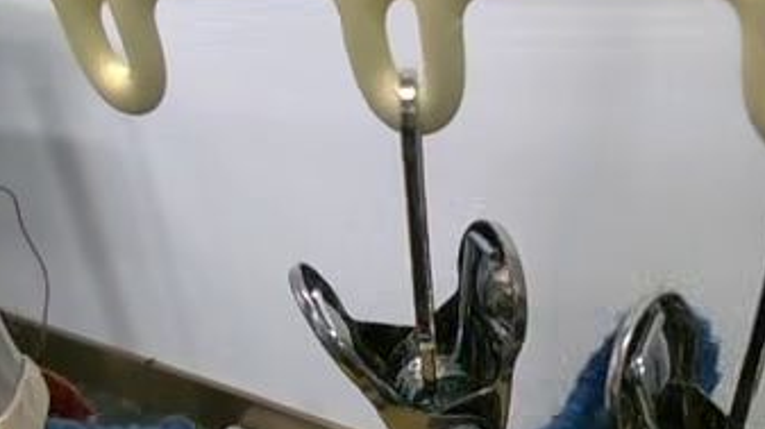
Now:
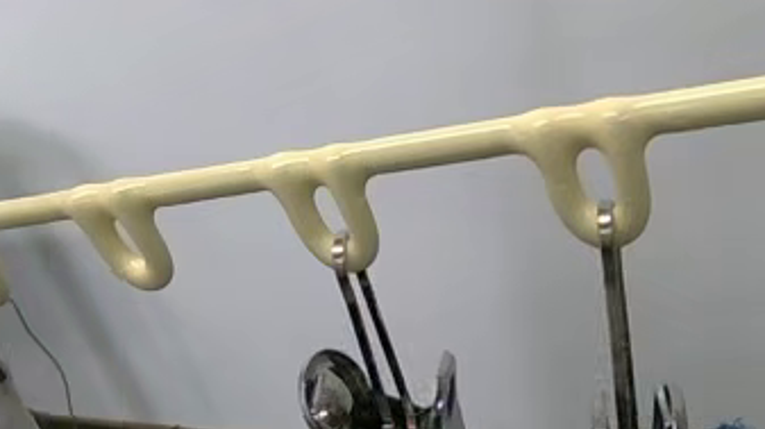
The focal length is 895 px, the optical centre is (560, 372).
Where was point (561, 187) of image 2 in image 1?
moved
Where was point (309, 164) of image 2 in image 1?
moved
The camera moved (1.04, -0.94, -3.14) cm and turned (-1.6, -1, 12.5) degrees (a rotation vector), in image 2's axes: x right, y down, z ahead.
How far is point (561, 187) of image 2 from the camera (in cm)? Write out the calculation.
In image 1: it moved, so can't triangulate
Depth by eye ≈ 13.0 cm
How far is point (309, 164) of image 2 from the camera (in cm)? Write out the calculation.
In image 1: it moved, so can't triangulate
Depth by eye ≈ 14.0 cm
